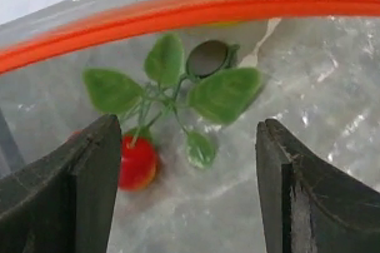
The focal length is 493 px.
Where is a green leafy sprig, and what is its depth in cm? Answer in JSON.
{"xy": [174, 91], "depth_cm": 23.9}
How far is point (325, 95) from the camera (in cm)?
19.8
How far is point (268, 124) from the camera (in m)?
0.135
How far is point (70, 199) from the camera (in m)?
0.096
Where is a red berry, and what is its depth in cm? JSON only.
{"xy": [135, 162], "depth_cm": 22.5}
